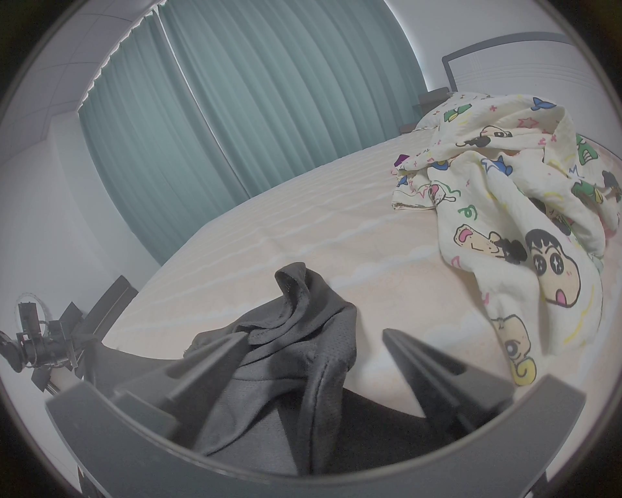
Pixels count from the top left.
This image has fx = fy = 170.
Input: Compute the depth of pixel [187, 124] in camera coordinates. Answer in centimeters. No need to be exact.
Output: 101
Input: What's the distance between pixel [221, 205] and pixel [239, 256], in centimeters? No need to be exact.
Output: 140
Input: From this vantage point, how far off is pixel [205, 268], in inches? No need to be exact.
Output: 14
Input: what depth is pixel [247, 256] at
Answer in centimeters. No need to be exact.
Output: 29
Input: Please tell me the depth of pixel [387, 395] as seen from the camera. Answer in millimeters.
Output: 69
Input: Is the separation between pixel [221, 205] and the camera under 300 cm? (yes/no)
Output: yes
